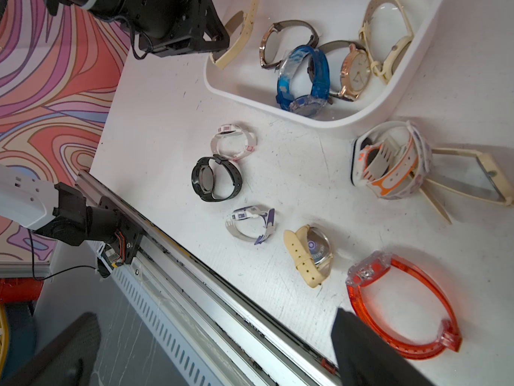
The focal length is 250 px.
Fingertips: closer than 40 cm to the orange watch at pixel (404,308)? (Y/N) Y.
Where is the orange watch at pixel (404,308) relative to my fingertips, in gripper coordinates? Right 15.4 cm, then down 9.8 cm, then forward 8.6 cm.
